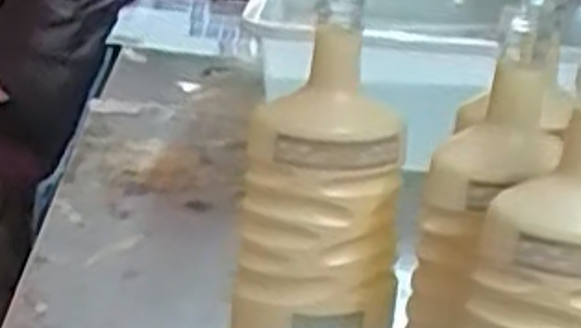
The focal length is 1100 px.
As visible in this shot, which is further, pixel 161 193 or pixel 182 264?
pixel 161 193

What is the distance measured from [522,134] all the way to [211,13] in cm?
94.7

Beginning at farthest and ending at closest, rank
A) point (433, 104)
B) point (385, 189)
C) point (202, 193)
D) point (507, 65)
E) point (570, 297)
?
point (433, 104) → point (202, 193) → point (385, 189) → point (507, 65) → point (570, 297)

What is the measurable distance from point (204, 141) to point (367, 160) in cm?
47.3

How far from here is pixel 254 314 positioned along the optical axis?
71.5 cm

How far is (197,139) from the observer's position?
1146mm

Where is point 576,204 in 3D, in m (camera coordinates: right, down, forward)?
(0.144, 0.020, 0.547)

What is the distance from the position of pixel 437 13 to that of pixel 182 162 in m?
0.377

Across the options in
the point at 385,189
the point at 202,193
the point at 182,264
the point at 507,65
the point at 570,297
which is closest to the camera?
the point at 570,297

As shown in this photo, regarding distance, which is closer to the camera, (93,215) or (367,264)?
(367,264)

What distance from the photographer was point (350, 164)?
674 millimetres

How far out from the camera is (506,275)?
0.571 m

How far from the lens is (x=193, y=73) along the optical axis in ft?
4.376

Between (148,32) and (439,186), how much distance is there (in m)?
0.915

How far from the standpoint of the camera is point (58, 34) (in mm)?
1673

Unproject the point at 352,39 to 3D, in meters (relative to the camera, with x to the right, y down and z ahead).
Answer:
(0.036, -0.072, 0.643)

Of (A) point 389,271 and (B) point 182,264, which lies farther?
(B) point 182,264

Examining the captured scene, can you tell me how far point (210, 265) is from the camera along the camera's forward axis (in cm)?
87.7

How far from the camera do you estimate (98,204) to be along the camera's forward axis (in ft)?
3.114

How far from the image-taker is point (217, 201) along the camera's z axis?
97.9cm

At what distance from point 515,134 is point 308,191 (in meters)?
0.136

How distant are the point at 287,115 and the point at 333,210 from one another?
6.7cm

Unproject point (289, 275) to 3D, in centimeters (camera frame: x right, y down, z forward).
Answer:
(-0.1, 7.2, 70.4)
